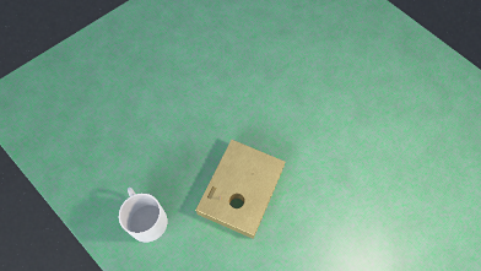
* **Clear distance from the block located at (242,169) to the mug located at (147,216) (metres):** 0.074
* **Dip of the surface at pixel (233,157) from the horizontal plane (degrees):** 0
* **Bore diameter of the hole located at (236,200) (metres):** 0.039
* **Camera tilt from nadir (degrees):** 23
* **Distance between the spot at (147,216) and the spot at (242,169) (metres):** 0.258
